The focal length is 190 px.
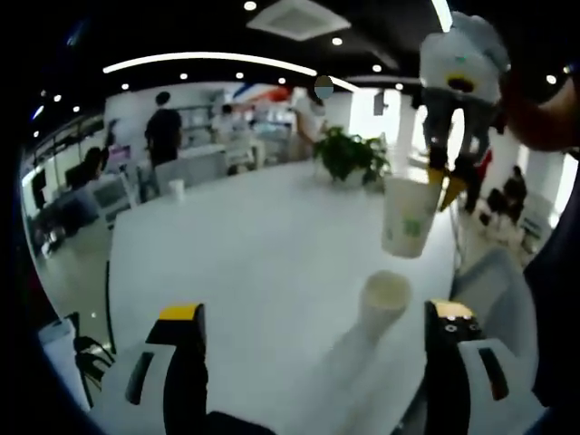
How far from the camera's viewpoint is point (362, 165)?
0.85 meters

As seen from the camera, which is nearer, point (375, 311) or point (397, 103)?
point (375, 311)

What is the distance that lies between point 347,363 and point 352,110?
20.462ft

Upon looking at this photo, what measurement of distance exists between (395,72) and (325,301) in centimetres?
509.7

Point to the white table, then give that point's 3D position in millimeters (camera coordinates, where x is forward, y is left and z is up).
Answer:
(253, 246), at (495, 148, -60)

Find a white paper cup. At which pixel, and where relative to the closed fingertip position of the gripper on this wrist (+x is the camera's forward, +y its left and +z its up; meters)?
(382, 302), offset (0.100, -0.098, -0.052)

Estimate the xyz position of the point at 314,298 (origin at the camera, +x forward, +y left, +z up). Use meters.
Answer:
(0.355, -0.011, -0.146)

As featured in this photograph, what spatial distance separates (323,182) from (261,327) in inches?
33.38

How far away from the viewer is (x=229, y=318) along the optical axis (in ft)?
0.97

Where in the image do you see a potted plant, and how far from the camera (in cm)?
(349, 154), 81.2 cm

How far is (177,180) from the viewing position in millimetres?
730

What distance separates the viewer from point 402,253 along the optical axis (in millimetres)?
198

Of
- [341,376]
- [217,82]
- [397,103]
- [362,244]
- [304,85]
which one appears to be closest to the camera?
[341,376]

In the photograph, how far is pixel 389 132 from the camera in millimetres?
4752

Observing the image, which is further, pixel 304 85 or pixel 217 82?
pixel 304 85

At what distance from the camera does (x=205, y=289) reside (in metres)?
0.35

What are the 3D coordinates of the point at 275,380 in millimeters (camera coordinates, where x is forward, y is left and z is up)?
(207, 49, -225)

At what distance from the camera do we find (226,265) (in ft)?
1.37

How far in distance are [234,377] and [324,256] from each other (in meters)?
0.34

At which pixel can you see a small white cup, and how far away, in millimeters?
(174, 188), 723 millimeters

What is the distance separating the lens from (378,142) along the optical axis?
81.9 cm
